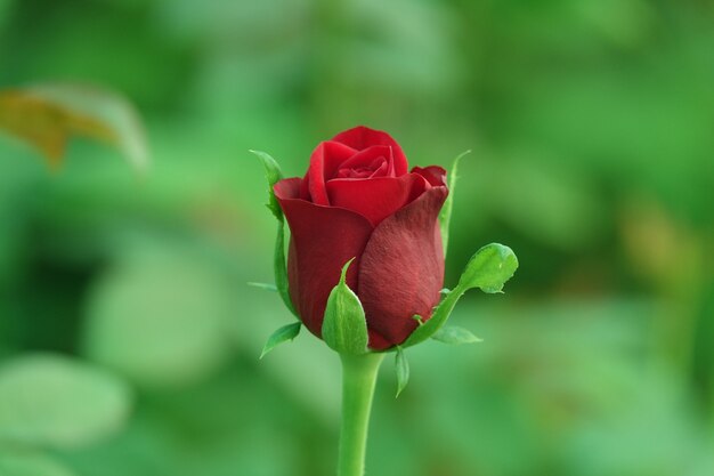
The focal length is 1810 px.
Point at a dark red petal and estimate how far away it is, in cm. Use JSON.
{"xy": [403, 269], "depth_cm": 43.9}
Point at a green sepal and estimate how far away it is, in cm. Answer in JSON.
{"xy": [281, 228], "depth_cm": 44.4}
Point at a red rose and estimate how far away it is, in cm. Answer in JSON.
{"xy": [365, 232], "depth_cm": 43.4}
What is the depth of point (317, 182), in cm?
43.2
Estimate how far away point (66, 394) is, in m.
0.538
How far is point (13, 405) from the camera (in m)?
0.520
